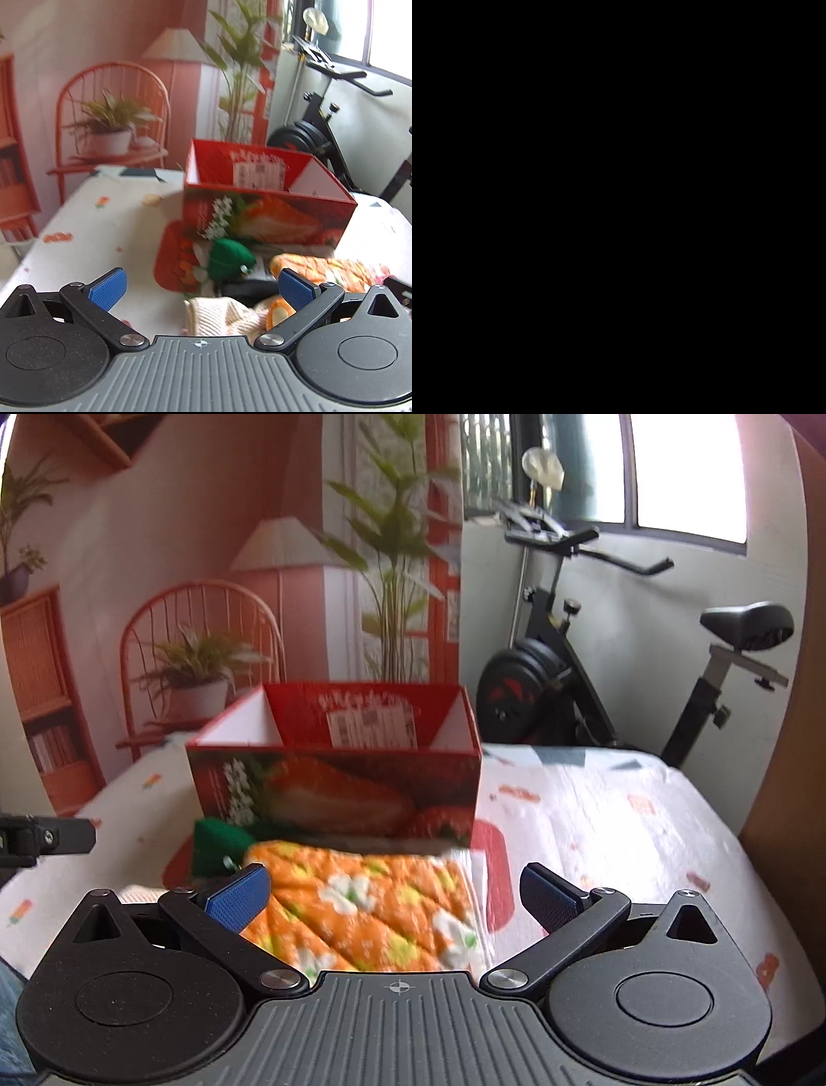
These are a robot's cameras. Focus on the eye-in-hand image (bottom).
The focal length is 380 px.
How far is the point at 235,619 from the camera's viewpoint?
800 mm

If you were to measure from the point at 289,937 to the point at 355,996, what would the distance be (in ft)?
0.626

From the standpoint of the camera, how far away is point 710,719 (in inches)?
31.56

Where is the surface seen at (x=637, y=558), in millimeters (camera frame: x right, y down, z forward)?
(770, -686, 901)

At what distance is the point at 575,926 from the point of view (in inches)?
2.85

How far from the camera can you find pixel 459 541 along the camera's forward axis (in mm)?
912

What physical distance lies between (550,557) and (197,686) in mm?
1039

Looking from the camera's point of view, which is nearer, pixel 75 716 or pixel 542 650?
pixel 75 716

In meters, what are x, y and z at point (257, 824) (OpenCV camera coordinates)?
(-0.153, 0.055, 0.408)

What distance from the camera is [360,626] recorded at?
0.932 meters

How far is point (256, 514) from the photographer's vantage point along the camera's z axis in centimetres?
69.4

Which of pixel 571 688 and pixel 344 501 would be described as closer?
pixel 344 501

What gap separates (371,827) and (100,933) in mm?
330

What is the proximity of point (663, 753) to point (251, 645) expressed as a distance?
1.042 metres

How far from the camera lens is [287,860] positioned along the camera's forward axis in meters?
0.269

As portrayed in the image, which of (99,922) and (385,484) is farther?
(385,484)

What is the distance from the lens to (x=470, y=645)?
1433mm

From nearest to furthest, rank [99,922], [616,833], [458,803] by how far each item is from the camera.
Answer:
[99,922] → [458,803] → [616,833]

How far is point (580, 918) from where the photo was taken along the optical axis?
75 millimetres

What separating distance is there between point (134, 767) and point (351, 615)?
61.9 cm

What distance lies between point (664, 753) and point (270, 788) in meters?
0.884

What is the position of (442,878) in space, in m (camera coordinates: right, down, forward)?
(0.035, 0.076, 0.275)

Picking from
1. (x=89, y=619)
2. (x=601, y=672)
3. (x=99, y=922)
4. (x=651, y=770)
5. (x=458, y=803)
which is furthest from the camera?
(x=601, y=672)
